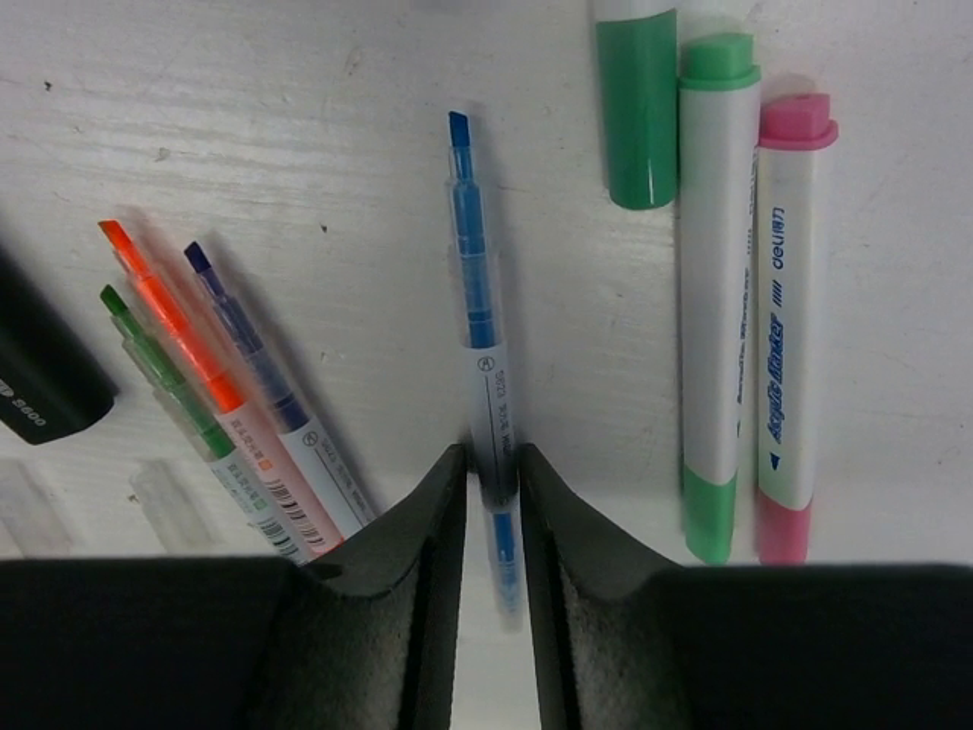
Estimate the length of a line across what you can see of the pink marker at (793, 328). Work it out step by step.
Physical size ≈ 1.3 cm
Edge pixels: (758, 327), (823, 330)
Size in the image = √((823 − 758)² + (330 − 327)²) = 65 px
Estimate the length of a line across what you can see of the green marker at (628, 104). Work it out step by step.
Physical size ≈ 1.2 cm
Edge pixels: (602, 104), (675, 104)
Size in the image = 675 − 602 = 73 px
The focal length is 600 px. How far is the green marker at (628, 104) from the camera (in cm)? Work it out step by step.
Depth = focal length × physical size ÷ size in the image = 600 × 1.2 ÷ 73 = 9.9 cm
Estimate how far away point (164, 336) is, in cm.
13.0
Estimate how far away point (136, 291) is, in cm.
12.1
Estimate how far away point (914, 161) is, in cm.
10.9
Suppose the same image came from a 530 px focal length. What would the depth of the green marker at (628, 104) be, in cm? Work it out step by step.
Depth = focal length × physical size ÷ size in the image = 530 × 1.2 ÷ 73 = 8.7 cm
